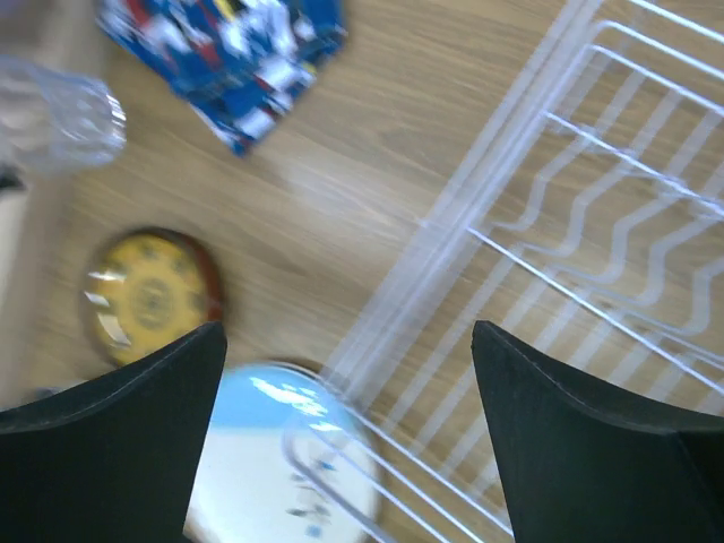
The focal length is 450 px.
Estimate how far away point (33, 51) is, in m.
0.52
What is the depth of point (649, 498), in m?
0.06
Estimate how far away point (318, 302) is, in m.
0.43
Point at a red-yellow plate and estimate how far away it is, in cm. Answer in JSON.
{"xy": [152, 289], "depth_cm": 45.6}
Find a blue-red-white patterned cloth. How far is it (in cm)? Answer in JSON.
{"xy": [240, 59], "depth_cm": 42.5}
